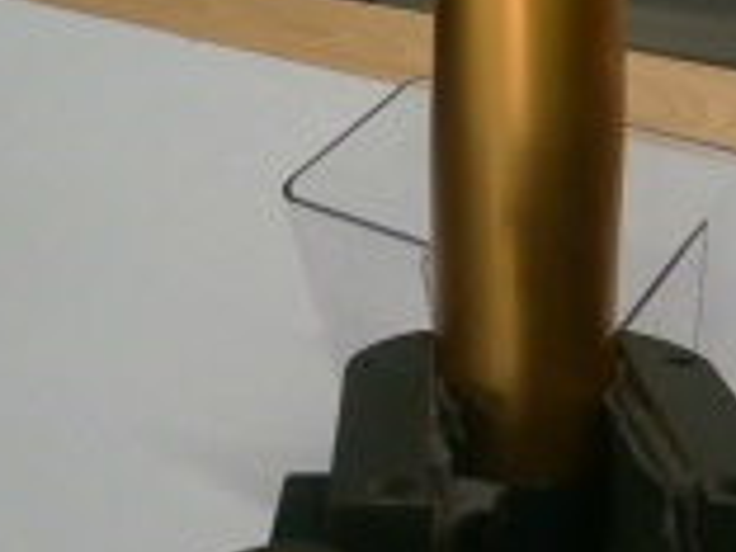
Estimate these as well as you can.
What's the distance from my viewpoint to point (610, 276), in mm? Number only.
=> 97
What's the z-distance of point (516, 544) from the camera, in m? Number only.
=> 0.094
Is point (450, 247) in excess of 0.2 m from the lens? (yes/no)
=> No
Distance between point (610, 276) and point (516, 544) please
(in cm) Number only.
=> 2.7
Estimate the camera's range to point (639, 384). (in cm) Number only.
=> 9.6
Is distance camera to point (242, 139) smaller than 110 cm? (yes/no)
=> Yes
